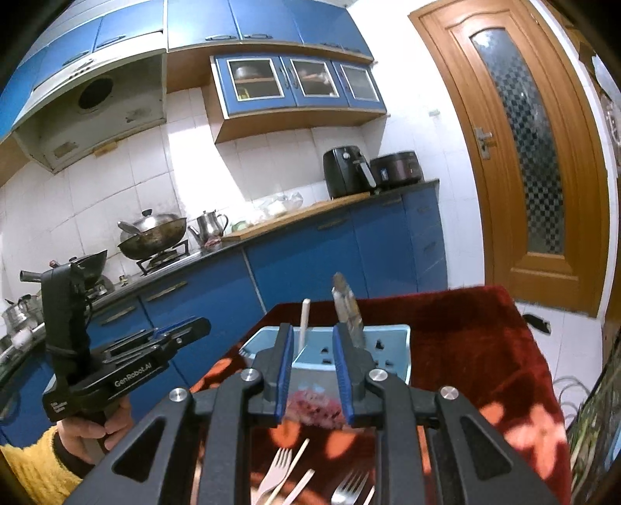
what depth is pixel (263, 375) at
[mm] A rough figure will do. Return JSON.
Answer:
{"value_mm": 77}
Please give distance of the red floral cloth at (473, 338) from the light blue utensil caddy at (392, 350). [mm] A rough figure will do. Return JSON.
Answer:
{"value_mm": 166}
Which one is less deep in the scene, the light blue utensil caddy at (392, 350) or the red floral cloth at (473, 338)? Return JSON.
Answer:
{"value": "light blue utensil caddy"}
